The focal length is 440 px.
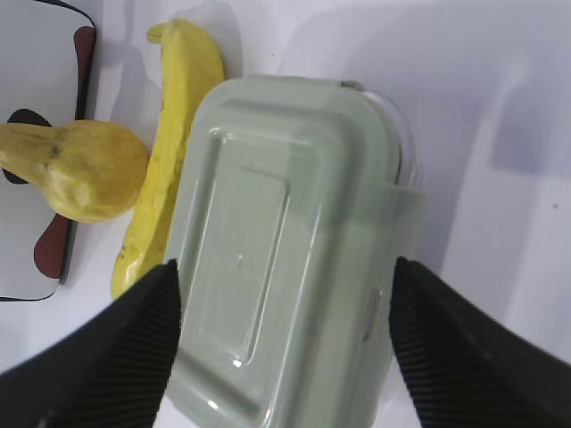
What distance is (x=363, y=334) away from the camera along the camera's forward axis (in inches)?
5.90

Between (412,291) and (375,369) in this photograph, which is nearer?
(412,291)

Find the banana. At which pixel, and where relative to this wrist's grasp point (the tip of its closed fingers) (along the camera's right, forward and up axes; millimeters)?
[165,169], offset (-67, 125, 41)

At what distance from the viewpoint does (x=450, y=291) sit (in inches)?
3.90

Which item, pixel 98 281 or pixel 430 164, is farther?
pixel 98 281

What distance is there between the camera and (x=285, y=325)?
0.16 m

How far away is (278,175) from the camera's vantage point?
163mm

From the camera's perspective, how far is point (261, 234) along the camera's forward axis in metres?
0.17

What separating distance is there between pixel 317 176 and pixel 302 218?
0.02m

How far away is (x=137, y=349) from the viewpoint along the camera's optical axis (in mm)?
90

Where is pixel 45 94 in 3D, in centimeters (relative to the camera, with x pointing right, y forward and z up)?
(-18.8, 34.1, 7.9)

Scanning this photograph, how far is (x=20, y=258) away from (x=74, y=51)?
171 mm

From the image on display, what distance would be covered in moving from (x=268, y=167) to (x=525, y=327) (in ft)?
0.38

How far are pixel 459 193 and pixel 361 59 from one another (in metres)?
0.08

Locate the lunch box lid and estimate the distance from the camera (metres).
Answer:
(285, 241), 0.159 metres

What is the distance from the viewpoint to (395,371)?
7.70 inches

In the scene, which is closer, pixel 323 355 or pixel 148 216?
pixel 323 355

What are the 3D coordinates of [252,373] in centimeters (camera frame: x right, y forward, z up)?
(-1.3, 16.6, -6.6)

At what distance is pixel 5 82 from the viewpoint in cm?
32.0
